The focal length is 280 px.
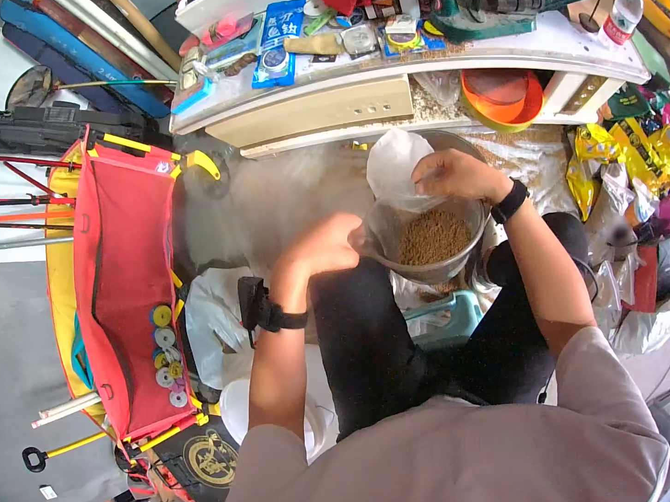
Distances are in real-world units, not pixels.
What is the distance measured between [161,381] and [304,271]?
0.724m

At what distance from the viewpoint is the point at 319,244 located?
1.127ft

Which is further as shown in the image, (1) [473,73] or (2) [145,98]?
(2) [145,98]

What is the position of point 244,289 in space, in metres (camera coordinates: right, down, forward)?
(-0.119, 0.052, 0.357)

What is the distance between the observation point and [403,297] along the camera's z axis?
2.800ft

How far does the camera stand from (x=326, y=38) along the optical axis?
1.504ft

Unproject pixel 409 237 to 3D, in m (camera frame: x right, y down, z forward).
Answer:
(0.118, -0.021, 0.438)

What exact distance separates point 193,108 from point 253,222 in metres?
0.510

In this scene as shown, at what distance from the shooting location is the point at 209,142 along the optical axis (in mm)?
1130

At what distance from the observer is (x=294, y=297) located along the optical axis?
329mm

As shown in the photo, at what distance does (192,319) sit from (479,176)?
990 mm

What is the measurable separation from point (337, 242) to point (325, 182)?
2.072 feet

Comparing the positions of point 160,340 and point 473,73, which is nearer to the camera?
point 473,73

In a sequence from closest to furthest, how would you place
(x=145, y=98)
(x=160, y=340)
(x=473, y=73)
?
1. (x=473, y=73)
2. (x=160, y=340)
3. (x=145, y=98)

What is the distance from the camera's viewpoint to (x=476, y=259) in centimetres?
74.8

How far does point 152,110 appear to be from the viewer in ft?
3.317

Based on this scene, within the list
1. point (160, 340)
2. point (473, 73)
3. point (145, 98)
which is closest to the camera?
point (473, 73)

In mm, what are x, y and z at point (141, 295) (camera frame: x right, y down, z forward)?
(-546, 134, 657)

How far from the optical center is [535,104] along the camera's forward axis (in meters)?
0.559

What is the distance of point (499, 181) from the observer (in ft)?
0.961

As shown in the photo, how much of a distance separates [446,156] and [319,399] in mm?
620

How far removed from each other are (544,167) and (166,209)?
1.215m
